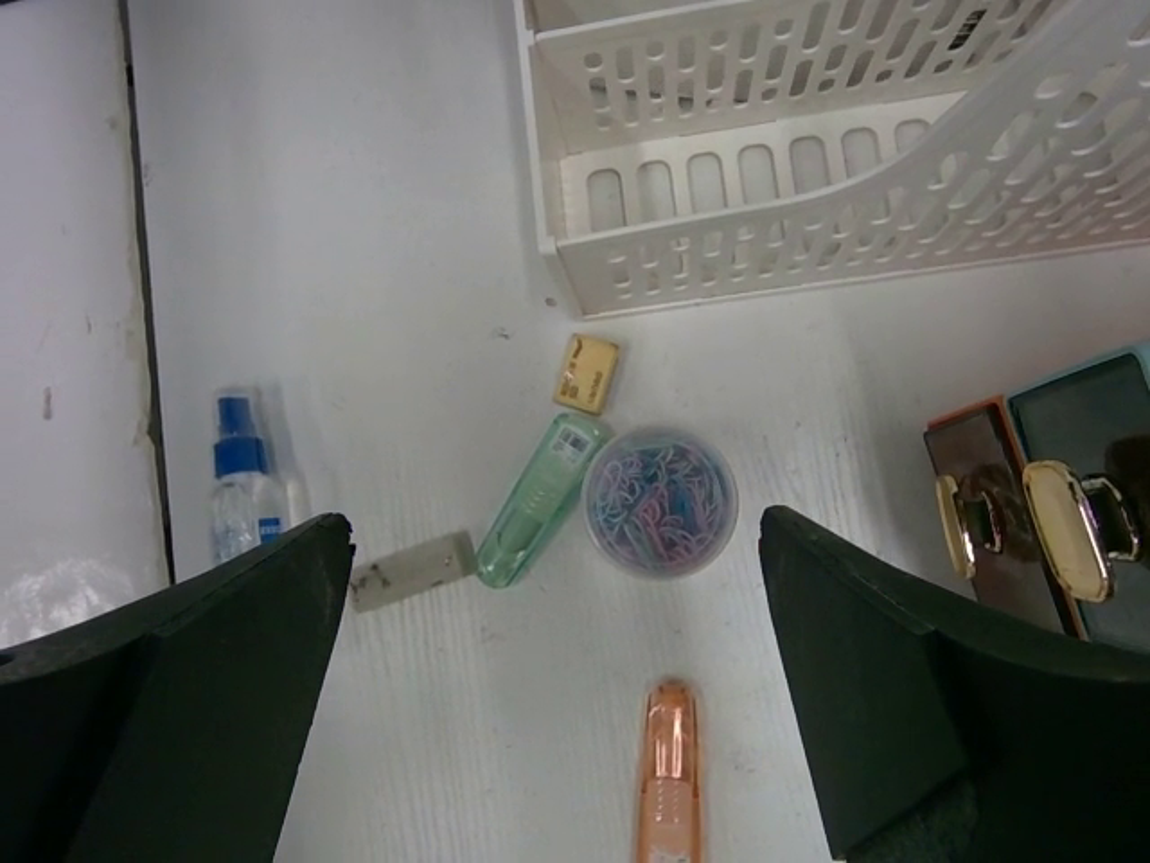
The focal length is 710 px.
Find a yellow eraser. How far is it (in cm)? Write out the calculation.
Pixel: (593, 358)
Endpoints: (577, 407), (597, 338)
Size in pixels = √((597 - 577)² + (407 - 338)²) = 72 px
Actual size ≈ 3.2 cm
Depth = focal length × actual size / size in pixels = 710 × 3.2 / 72 = 31.6 cm
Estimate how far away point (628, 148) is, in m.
0.340
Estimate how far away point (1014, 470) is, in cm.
23.1
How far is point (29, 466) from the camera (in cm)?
36.2
